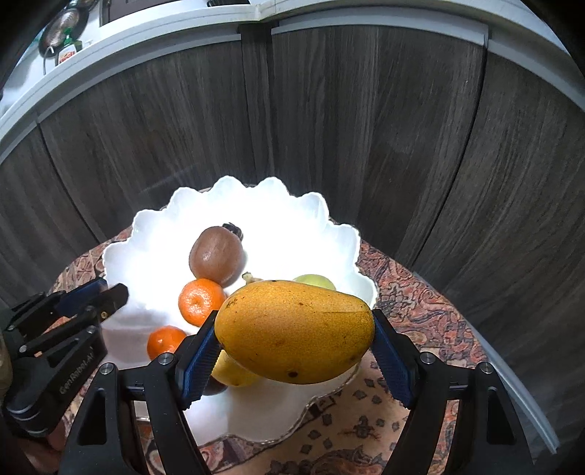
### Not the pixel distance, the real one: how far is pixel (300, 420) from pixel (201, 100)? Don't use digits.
Forty-seven centimetres

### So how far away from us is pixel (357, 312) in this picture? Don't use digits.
Ten centimetres

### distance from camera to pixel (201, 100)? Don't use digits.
Thirty-two centimetres

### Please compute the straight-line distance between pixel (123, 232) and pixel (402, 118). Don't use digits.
Forty-five centimetres

